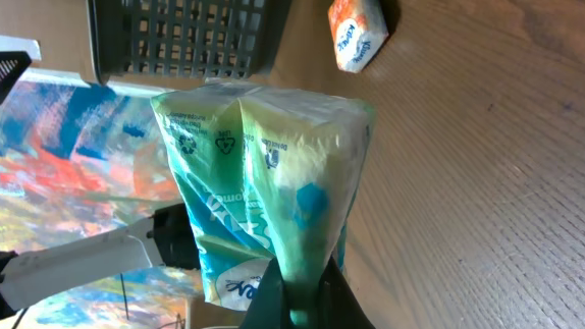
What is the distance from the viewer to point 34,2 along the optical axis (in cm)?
73.2

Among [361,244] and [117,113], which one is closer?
[361,244]

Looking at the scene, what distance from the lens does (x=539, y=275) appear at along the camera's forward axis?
0.497 ft

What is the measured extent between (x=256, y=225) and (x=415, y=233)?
0.578 ft

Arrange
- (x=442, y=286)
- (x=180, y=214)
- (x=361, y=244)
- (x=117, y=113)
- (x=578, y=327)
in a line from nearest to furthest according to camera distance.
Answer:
(x=578, y=327)
(x=442, y=286)
(x=361, y=244)
(x=180, y=214)
(x=117, y=113)

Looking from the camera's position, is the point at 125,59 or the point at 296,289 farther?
the point at 125,59

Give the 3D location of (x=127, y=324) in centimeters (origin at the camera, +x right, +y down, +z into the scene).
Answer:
(-72.7, 70.7, 145.2)

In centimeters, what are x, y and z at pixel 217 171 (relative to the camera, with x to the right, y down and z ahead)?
(-1.8, 0.2, 8.0)

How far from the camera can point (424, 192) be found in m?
0.225

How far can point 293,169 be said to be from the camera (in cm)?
6.2

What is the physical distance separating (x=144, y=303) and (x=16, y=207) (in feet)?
2.004

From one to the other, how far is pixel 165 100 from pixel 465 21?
201mm

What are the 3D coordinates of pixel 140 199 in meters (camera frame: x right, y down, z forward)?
(-0.536, 0.122, 1.161)

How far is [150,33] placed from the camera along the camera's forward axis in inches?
19.20

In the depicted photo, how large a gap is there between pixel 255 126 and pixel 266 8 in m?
0.506

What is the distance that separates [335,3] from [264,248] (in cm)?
27.3

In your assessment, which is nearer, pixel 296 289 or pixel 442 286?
pixel 296 289

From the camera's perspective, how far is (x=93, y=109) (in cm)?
92.6

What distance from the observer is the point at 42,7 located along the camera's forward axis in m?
0.740

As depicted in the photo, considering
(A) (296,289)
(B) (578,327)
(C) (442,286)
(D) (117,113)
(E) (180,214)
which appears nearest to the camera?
(A) (296,289)

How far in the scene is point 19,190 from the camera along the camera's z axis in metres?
1.034

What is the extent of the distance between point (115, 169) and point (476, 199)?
3.630 feet

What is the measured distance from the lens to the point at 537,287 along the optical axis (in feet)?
0.499
